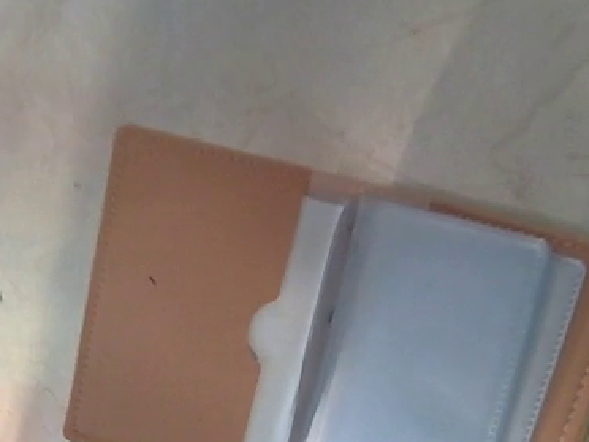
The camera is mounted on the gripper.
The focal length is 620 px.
How far is pixel x=209, y=68 from where the picture was taken?
(A) 58.9 cm (B) 39.5 cm (C) 17.8 cm (D) 26.5 cm
D

Pixel x=539, y=213 or pixel x=339, y=213: which one is farther away from the camera?
(A) pixel x=339, y=213 (B) pixel x=539, y=213
A

Pixel x=122, y=34 — depth?
(A) 137.1 cm (B) 32.0 cm (C) 283.8 cm (D) 66.2 cm
B

